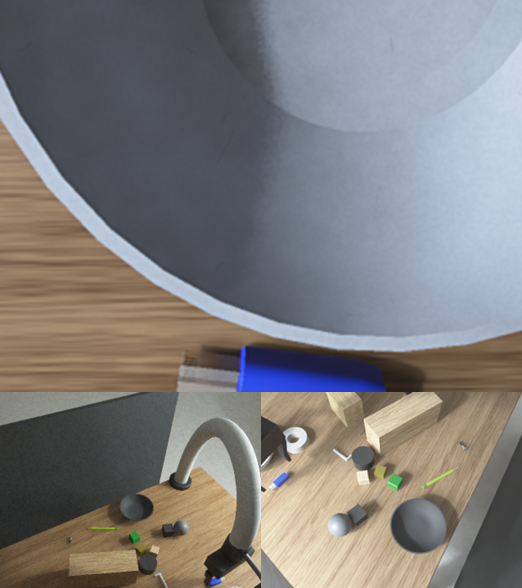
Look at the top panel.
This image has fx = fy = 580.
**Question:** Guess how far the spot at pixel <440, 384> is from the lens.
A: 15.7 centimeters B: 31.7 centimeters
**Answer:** A

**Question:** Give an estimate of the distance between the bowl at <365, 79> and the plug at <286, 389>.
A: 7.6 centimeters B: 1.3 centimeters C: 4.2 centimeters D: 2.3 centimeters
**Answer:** A

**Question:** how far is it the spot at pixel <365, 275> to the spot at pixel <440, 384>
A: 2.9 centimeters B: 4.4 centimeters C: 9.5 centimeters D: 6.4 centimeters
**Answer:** D

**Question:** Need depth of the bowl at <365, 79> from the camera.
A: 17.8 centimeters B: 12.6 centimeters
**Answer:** B

